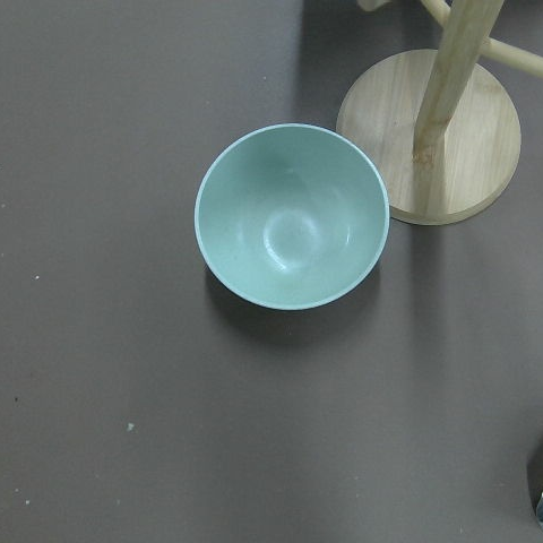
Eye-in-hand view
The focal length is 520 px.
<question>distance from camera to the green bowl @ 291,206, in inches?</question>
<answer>16.2 in</answer>
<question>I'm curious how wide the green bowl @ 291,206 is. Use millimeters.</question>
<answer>133 mm</answer>
